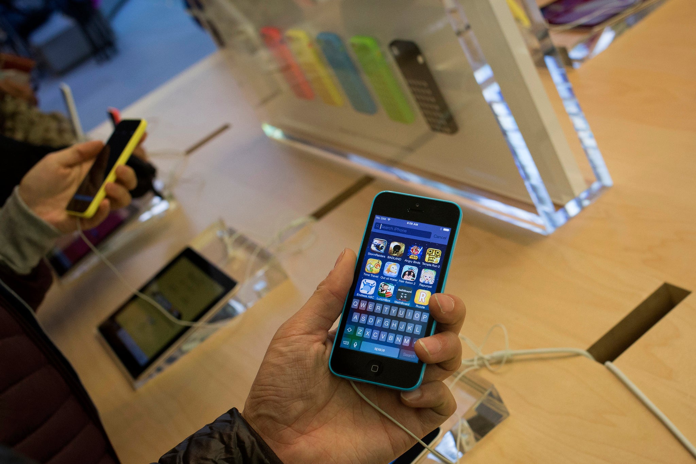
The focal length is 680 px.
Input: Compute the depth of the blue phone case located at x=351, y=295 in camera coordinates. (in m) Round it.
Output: 0.47 m
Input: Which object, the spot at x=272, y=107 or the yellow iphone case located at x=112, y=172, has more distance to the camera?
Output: the spot at x=272, y=107
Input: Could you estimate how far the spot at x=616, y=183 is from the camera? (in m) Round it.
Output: 0.58 m
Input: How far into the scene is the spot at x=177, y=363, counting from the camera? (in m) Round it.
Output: 0.63 m
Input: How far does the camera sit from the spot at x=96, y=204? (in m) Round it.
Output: 0.68 m
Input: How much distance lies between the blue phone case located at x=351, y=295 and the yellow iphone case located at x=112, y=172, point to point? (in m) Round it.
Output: 0.34 m
